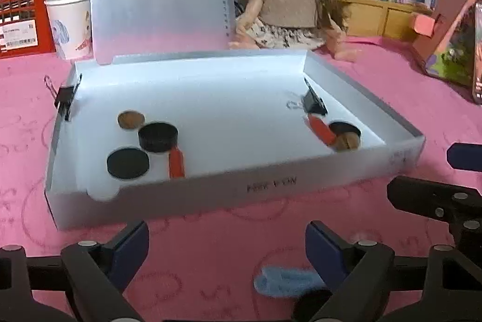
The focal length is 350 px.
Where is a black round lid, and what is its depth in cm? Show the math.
Position in the image: (126, 162)
Opposite edges: (106, 163), (149, 163)
Apparent span = 149 - 106 = 43 px
True span: about 3.3 cm
Distance from the camera = focal length * true span / apparent span = 350 * 3.3 / 43 = 26.9 cm
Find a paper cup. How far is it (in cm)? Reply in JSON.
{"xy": [69, 13], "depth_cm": 43.2}
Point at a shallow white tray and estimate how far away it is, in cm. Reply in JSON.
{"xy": [248, 144], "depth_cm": 30.5}
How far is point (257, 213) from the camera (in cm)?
23.7
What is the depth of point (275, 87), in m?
0.403
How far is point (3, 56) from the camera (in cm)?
48.0
